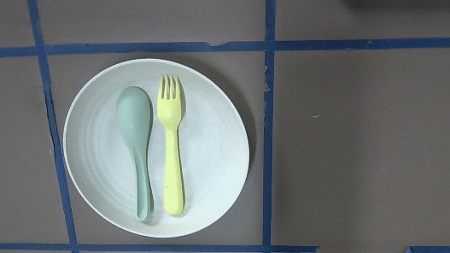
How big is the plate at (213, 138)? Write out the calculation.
True size ≈ 19.6 cm
Edge pixels: (64, 148), (248, 148)
Size in the image = 248 − 64 = 184 px
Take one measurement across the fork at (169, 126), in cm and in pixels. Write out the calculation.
True size ≈ 15.6 cm
Edge pixels: (168, 75), (172, 214)
Size in the image = √((172 − 168)² + (214 − 75)²) = 139 px
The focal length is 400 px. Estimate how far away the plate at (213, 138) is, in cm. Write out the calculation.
Depth = focal length × true size / size in the image = 400 × 19.6 / 184 = 42.6 cm
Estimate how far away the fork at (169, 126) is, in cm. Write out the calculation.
Depth = focal length × true size / size in the image = 400 × 15.6 / 139 = 44.9 cm
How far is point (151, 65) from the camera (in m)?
0.410
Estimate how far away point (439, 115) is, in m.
0.420
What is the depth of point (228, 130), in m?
0.432
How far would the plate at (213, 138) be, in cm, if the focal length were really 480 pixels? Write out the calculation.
Depth = focal length × true size / size in the image = 480 × 19.6 / 184 = 51.1 cm
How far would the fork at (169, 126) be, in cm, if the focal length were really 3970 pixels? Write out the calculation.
Depth = focal length × true size / size in the image = 3970 × 15.6 / 139 = 445.6 cm
